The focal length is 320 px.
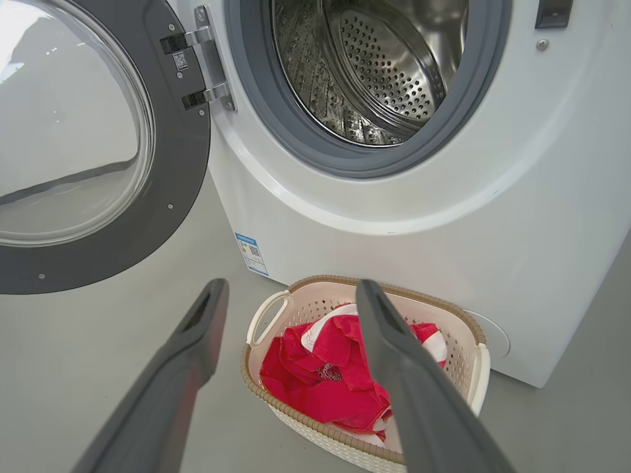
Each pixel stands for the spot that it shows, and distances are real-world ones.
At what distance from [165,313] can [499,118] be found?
2.325ft

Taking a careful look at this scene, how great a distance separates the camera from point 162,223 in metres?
0.486

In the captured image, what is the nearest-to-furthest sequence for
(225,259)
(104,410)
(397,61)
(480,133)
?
(480,133) < (104,410) < (397,61) < (225,259)

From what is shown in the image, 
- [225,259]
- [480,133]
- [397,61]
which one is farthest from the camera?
[225,259]

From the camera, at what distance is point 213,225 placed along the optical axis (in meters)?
1.033

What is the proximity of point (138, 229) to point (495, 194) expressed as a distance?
45.9 centimetres

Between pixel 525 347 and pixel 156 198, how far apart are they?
547 mm

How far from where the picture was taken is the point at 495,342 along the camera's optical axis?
0.451 meters

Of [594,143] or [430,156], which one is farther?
[430,156]

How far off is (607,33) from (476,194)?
15.7 centimetres

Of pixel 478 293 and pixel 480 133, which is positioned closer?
pixel 480 133

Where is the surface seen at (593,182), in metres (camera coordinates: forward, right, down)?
(0.291, 0.233, -0.044)

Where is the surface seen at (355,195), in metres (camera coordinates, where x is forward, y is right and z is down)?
(0.470, 0.056, -0.057)

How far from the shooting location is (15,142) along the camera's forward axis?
0.350 meters

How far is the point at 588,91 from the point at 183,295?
0.759 metres

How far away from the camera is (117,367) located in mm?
603

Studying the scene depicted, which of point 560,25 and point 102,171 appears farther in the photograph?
point 102,171

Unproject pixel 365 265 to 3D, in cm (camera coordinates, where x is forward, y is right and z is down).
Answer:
(50.8, 7.8, 4.5)

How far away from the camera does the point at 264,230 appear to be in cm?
61.7

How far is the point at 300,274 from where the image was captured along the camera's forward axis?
63.5 cm

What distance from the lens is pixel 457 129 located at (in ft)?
1.161

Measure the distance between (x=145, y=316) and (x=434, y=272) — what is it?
632 millimetres

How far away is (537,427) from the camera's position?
42.3cm
